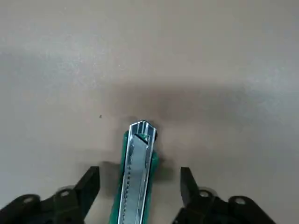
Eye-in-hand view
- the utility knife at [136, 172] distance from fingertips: 1.1 centimetres.
